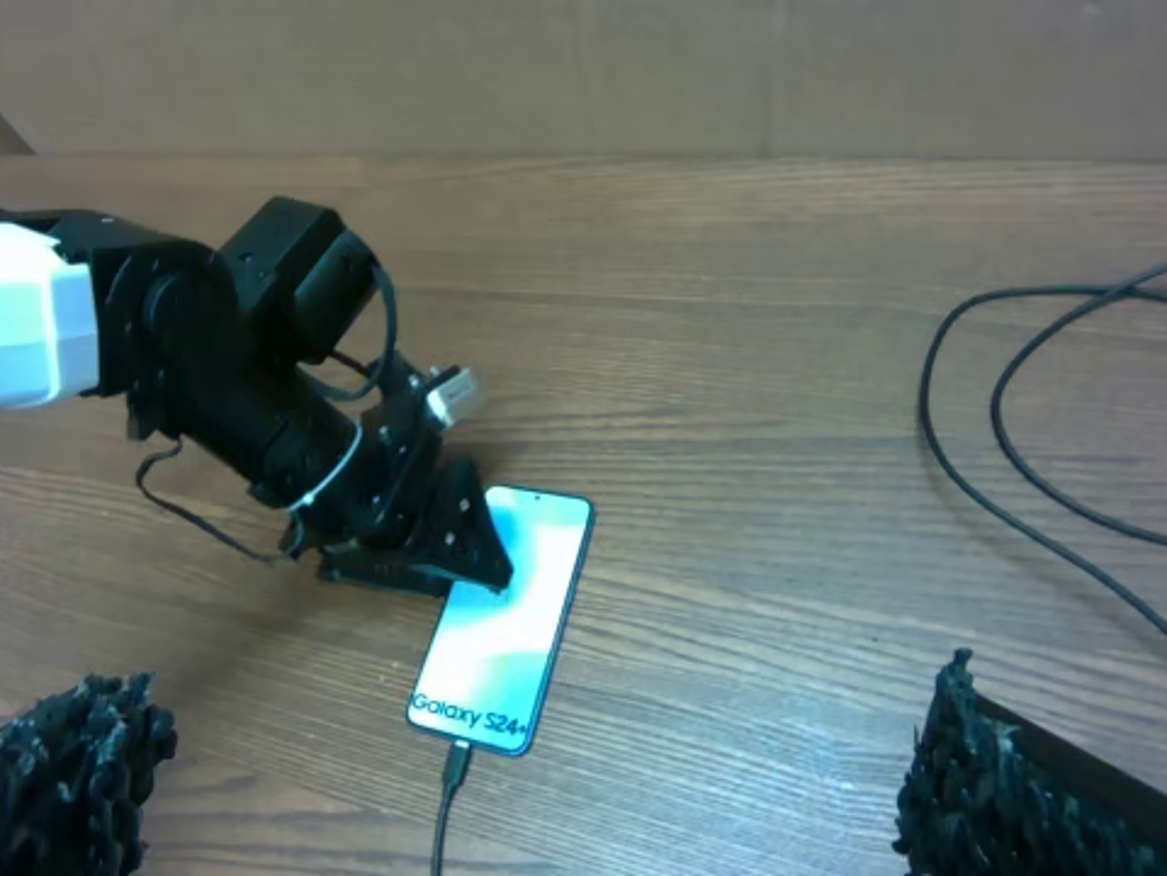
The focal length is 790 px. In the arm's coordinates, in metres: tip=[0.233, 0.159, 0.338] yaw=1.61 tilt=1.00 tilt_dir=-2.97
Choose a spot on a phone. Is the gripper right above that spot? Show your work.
Phone: pixel (485, 677)
Spot straight below the gripper: (681, 875)
Gap right in the picture ~ -0.101 m
Gap up in the picture ~ 0.100 m
Picture right, in the arm's axes = (cos(yaw), sin(yaw)) = (cos(1.61), sin(1.61)) = (-0.039, 0.999)
Picture up, in the arm's axes = (-sin(yaw), cos(yaw)) = (-0.999, -0.039)
Move = gap right * picture right + gap up * picture up = -0.101 * (-0.039, 0.999) + 0.100 * (-0.999, -0.039) = (-0.096, -0.105) m
New position = tip + move = (0.233, 0.159) + (-0.096, -0.105) = (0.137, 0.054) m
Distance to move = sqrt((-0.096)**2 + (-0.105)**2) = 0.142 m
Lined up (within 0.02 m)? 0.142 >= 0.02, so no
